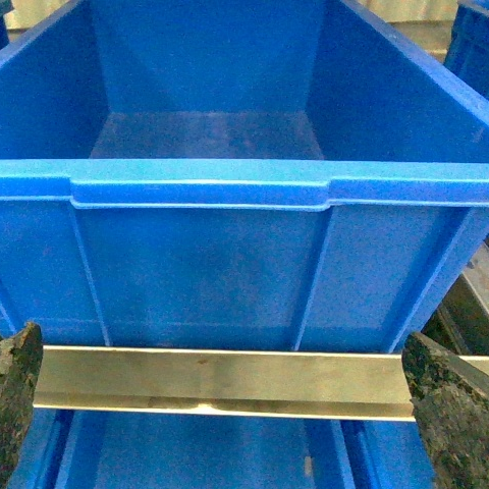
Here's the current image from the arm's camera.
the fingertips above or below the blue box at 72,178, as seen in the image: below
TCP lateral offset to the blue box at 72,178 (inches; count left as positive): +2.4
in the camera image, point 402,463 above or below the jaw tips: below
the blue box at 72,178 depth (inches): 7.2
